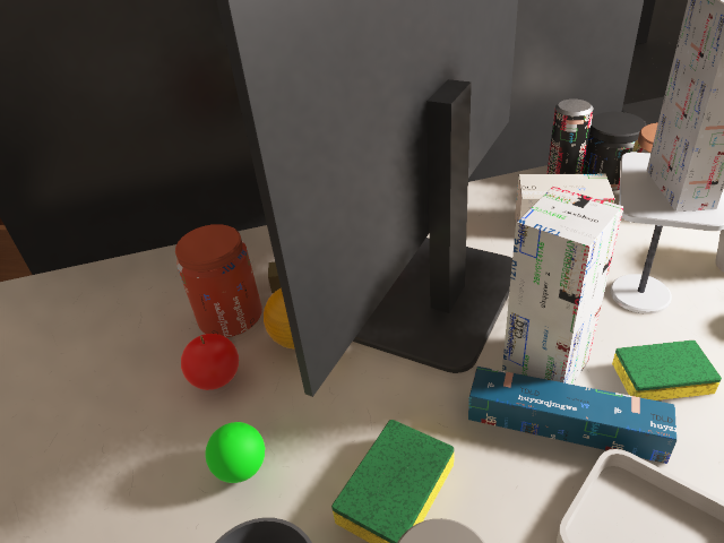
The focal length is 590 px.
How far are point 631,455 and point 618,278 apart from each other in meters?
0.275

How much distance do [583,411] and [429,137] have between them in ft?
0.999

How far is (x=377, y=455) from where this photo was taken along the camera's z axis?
0.561 metres

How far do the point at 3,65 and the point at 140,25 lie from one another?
196 mm

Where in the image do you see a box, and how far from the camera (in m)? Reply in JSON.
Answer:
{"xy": [574, 413], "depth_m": 0.567}

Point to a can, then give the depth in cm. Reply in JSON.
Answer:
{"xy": [569, 137], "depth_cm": 87.1}

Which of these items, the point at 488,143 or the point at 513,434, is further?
the point at 488,143

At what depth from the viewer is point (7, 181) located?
928mm

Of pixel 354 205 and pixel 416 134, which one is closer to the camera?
pixel 354 205

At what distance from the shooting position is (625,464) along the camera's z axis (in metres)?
0.553

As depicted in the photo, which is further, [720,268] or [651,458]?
[720,268]

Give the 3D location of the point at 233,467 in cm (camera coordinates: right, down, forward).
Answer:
(-11.9, 18.2, 55.1)

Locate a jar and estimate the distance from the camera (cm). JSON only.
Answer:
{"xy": [611, 144], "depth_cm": 87.8}

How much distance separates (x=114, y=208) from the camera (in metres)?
1.000

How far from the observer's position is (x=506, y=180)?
3.200ft

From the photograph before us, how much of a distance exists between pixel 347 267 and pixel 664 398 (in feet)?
1.205

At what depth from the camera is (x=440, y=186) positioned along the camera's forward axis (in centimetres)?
62.2

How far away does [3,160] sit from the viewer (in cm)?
90.8

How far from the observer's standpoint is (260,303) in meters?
0.766

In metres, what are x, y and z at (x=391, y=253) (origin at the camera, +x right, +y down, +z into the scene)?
(0.030, -0.017, 0.588)
